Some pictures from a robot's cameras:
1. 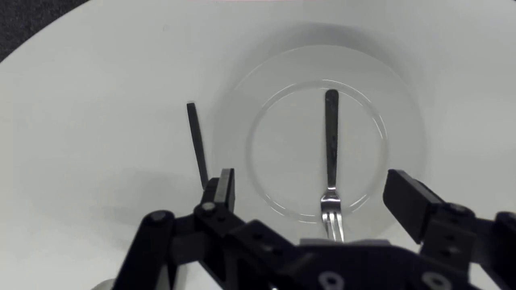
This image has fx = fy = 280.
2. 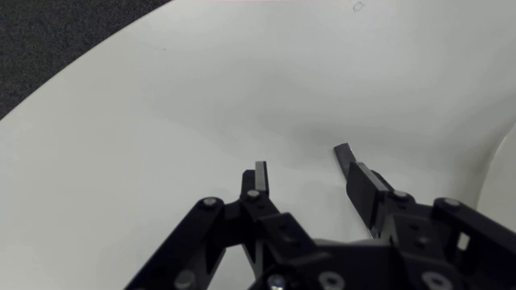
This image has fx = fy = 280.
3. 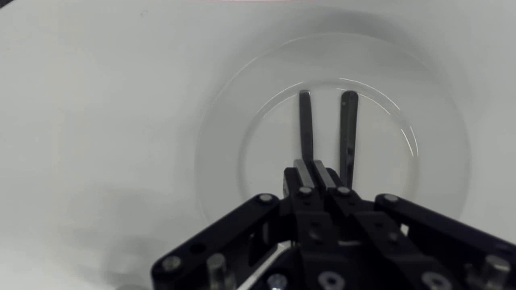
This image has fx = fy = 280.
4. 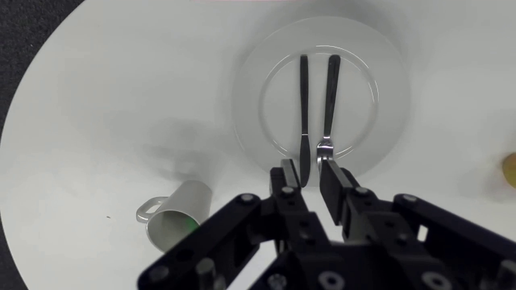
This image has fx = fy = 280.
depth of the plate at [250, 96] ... 407mm
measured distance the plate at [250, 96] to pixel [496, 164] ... 405mm
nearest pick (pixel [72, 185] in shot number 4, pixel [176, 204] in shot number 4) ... pixel [176, 204] in shot number 4
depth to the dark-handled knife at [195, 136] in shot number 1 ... 353mm
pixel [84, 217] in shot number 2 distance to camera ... 203mm
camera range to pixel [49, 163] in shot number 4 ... 500mm
